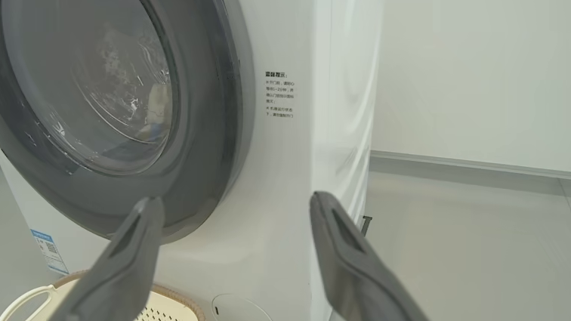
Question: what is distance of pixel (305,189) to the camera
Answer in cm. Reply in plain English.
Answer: It's about 40.5 centimetres away.

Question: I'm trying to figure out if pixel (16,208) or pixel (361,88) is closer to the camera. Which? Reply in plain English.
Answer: Pixel (361,88) is closer to the camera.

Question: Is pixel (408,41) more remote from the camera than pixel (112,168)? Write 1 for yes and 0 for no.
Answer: 1

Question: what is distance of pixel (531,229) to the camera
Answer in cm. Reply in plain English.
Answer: The camera is 87.7 centimetres from pixel (531,229).

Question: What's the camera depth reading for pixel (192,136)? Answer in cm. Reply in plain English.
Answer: 38.9 centimetres.

